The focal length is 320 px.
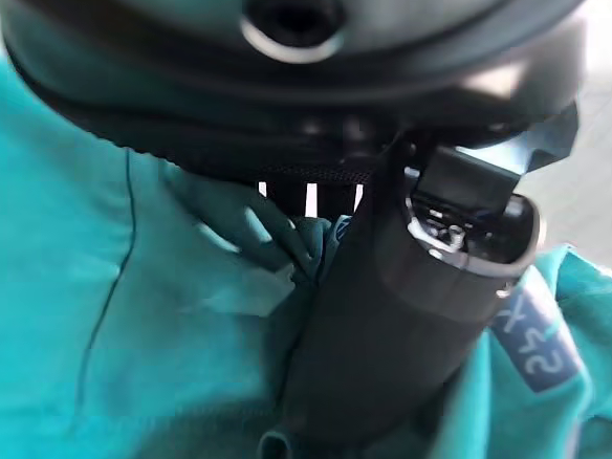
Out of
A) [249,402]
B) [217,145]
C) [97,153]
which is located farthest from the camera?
[97,153]

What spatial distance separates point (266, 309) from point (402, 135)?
6.2 cm

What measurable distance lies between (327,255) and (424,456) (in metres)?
0.055

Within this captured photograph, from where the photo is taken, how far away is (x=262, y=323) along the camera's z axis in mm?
94

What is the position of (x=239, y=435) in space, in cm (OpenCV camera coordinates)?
(-1.8, 5.6, 8.5)

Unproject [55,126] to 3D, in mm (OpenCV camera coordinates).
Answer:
(-105, -43, 141)

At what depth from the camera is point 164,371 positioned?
93 millimetres

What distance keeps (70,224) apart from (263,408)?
0.330 ft

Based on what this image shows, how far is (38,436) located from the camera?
8.9 cm

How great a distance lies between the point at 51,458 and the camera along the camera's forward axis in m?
0.087

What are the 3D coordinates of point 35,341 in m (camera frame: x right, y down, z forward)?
(-0.083, 0.034, 0.100)

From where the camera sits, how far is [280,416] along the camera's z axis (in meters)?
0.080

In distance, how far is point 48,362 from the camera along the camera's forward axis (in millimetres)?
98

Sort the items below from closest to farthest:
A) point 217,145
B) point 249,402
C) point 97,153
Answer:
point 217,145, point 249,402, point 97,153

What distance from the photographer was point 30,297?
108mm

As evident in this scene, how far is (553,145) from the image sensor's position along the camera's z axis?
0.063 metres

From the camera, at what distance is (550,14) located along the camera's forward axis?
0.038m

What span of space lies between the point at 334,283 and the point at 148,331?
7.1 cm

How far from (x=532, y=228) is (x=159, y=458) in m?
0.105

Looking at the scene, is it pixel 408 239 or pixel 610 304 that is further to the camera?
pixel 610 304

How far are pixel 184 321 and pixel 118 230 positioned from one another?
4.9 cm

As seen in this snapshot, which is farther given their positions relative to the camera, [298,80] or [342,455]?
[342,455]

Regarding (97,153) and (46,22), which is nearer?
(46,22)
